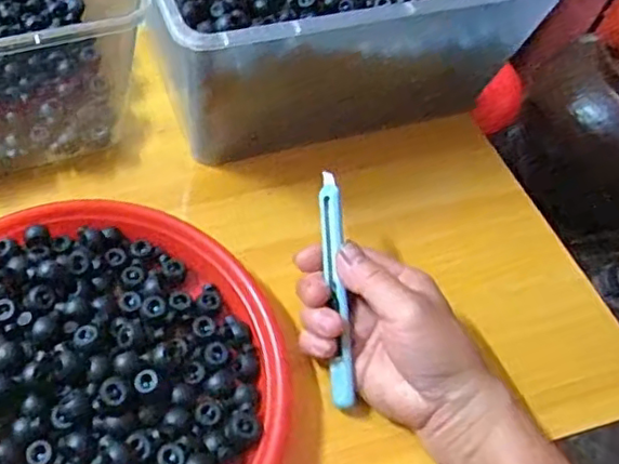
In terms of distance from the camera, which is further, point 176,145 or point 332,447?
point 176,145

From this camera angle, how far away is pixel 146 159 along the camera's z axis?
481 mm

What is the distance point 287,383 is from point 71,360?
4.95 inches

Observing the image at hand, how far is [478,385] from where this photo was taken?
0.372 metres

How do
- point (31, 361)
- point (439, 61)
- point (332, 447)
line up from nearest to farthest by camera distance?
point (31, 361), point (332, 447), point (439, 61)

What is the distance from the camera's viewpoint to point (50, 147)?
436mm

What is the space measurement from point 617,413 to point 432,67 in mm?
271

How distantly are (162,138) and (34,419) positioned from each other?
0.239 meters

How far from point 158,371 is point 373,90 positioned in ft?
0.869

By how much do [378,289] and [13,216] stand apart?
237 mm

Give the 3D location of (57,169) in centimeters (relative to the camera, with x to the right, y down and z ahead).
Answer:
(-19.4, -4.8, 46.1)

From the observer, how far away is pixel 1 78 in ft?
1.431

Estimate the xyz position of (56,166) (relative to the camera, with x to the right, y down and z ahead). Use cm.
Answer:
(-19.5, -5.1, 46.2)

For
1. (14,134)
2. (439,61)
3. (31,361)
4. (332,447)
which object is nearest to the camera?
(31,361)

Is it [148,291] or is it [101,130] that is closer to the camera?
[148,291]

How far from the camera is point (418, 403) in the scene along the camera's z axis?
0.379 metres

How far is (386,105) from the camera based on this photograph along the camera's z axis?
20.32 inches

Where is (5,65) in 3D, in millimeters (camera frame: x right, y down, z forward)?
(-227, -125, 439)

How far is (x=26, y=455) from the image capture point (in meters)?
0.336

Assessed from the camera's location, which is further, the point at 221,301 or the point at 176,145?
the point at 176,145

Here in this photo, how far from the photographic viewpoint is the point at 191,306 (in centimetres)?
40.7

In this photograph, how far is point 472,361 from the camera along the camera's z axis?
378 millimetres

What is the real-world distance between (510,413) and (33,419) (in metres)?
0.259
